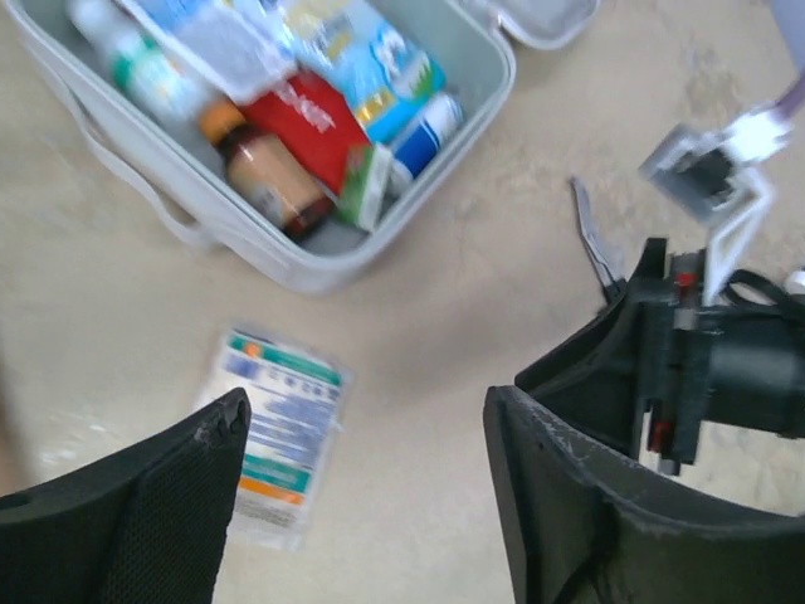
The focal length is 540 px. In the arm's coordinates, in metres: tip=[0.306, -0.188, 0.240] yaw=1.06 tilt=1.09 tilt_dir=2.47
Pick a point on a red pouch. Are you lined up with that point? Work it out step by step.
Red pouch: pixel (302, 112)
Where the gripper would land if it went straight down: (287, 420)
Error right in the picture: about -0.006 m (measured parallel to the ground, though from here the point appears right of the landing spot)
Error up in the picture: about 0.212 m
Picture right, in the arm's axes = (cos(yaw), sin(yaw)) = (cos(1.06), sin(1.06)) = (0.489, 0.872)
Picture up, in the arm's axes = (-sin(yaw), cos(yaw)) = (-0.872, 0.489)
Move = error right * picture right + error up * picture up = -0.006 * (0.489, 0.872) + 0.212 * (-0.872, 0.489) = (-0.188, 0.098) m
Target = tip + move = (0.306, -0.188) + (-0.188, 0.098) = (0.118, -0.090) m
Distance to move = sqrt((-0.188)^2 + 0.098^2) = 0.212 m
Lined up (within 0.02 m)? 0.212 >= 0.02, so no
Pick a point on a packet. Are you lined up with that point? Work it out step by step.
Packet: pixel (336, 32)
Where the gripper would land if it went straight down: (287, 420)
Error right in the picture: about 0.013 m
Error up in the picture: about 0.265 m
Picture right, in the arm's axes = (cos(yaw), sin(yaw)) = (cos(1.06), sin(1.06)) = (0.489, 0.872)
Picture up, in the arm's axes = (-sin(yaw), cos(yaw)) = (-0.872, 0.489)
Move = error right * picture right + error up * picture up = 0.013 * (0.489, 0.872) + 0.265 * (-0.872, 0.489) = (-0.225, 0.141) m
Target = tip + move = (0.306, -0.188) + (-0.225, 0.141) = (0.081, -0.047) m
Distance to move = sqrt((-0.225)^2 + 0.141^2) = 0.266 m
Lined up (within 0.02 m)? 0.266 >= 0.02, so no
